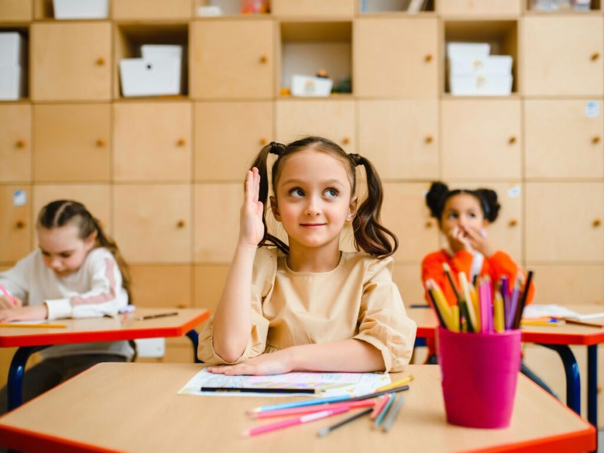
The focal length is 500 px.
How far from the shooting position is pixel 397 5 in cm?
327

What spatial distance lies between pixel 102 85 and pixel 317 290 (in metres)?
2.34

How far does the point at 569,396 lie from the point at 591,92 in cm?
198

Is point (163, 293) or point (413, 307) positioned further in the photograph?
point (163, 293)

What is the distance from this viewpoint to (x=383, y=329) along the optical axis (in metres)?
1.00

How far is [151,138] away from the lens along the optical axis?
291 cm

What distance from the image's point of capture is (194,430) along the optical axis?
0.64m

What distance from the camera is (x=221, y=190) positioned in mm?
2877

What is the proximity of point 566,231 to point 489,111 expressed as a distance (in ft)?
2.59

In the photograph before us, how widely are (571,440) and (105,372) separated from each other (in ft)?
2.51

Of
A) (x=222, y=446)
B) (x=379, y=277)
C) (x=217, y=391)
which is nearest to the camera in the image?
(x=222, y=446)

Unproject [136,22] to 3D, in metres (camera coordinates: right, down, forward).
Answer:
(-0.96, -1.18, 2.92)

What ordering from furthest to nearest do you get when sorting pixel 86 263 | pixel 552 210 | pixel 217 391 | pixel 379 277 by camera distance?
pixel 552 210
pixel 86 263
pixel 379 277
pixel 217 391

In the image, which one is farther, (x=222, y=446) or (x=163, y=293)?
(x=163, y=293)

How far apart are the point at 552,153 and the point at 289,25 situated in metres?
1.66

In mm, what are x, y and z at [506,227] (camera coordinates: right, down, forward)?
(1137, 8, 2807)

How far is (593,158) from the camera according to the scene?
282cm

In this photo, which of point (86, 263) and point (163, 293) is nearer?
point (86, 263)

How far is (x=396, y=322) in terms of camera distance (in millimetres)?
1030

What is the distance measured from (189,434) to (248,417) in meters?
0.09

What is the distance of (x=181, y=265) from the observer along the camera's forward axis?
289 cm

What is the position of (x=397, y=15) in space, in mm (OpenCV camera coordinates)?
(533, -1182, 2820)

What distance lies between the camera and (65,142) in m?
2.93
